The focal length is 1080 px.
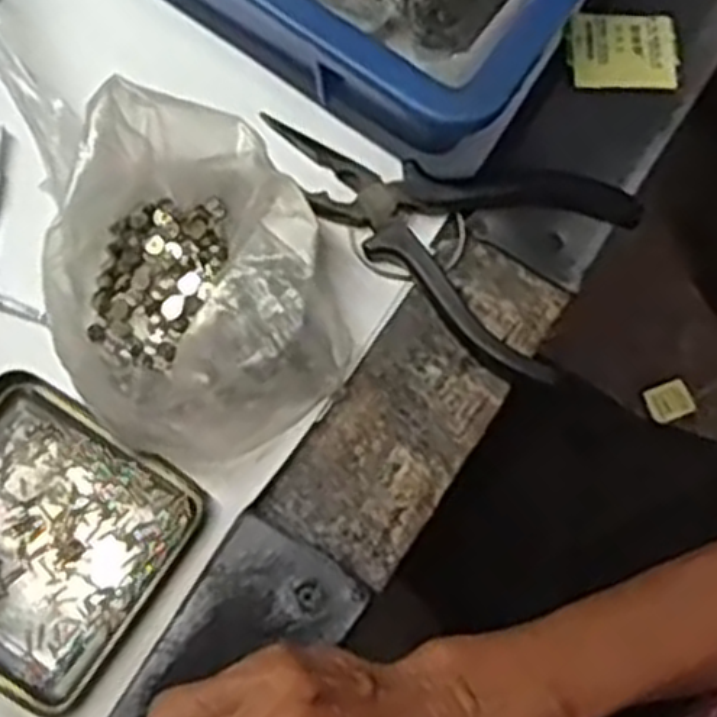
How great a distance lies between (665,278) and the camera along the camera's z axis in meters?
1.17

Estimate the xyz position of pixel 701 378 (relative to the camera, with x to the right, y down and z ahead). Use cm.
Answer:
(36.0, 2.1, 114.9)

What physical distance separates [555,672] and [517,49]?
0.22m

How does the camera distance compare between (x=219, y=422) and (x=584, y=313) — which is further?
(x=584, y=313)

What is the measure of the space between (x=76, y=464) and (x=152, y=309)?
6.7 centimetres

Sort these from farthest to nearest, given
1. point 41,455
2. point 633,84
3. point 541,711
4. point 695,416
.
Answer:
point 695,416, point 633,84, point 41,455, point 541,711

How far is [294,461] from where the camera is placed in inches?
16.17

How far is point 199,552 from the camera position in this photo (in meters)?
0.39

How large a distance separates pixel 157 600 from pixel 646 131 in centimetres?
27.2

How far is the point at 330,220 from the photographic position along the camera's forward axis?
0.43m

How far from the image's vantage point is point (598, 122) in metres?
0.45

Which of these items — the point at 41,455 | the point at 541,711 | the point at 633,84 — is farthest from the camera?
the point at 633,84

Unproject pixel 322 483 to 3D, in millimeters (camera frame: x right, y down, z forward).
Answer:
(-14, 47, 409)

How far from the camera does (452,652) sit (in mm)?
379

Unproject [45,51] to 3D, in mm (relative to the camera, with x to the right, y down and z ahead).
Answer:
(-136, -133, 465)

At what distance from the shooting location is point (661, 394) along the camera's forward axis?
113.8 cm

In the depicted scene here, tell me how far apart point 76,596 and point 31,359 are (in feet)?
0.31

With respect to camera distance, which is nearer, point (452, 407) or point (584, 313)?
point (452, 407)

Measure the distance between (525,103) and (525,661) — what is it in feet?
0.73

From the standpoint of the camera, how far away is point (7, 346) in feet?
1.37

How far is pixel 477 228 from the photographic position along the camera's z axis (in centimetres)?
43.9

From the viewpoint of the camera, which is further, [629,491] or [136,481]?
[629,491]

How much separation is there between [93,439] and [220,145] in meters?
0.12
